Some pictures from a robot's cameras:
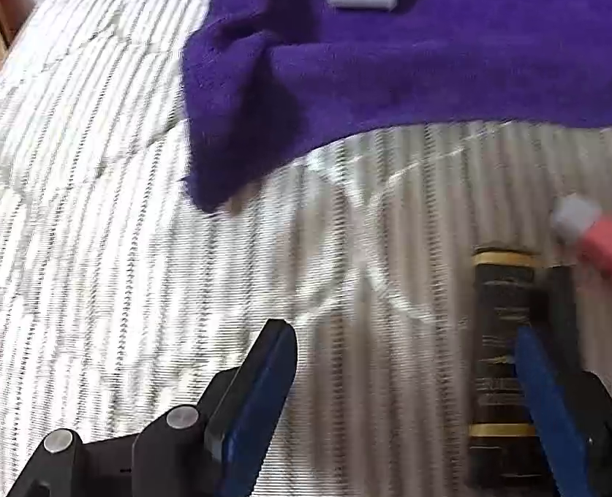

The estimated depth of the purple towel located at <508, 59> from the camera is 13.5cm.
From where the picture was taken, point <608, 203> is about 14.4cm away.
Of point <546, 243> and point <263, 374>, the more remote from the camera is point <546, 243>.
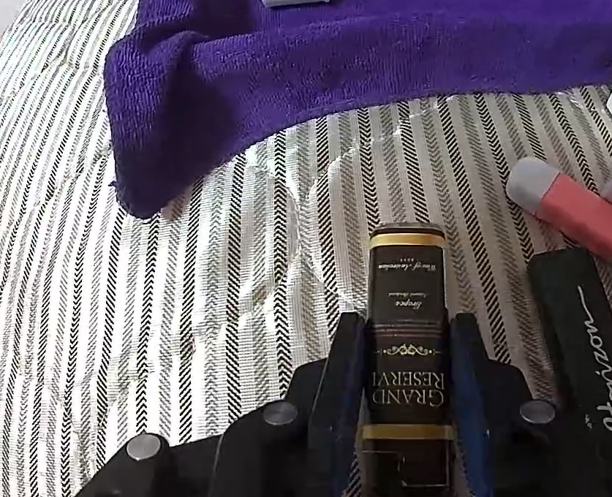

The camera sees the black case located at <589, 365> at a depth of 9.8cm.
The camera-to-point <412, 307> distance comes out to 11.7cm.
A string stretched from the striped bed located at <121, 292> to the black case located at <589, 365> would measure 14.8cm.
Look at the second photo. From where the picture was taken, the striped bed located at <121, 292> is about 14.9cm away.
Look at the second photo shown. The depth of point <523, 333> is 11.7cm.
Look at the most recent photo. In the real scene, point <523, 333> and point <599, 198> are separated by 4.9cm, point to point.
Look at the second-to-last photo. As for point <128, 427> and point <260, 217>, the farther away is point <260, 217>.
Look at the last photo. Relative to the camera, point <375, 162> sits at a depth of 15.2cm.
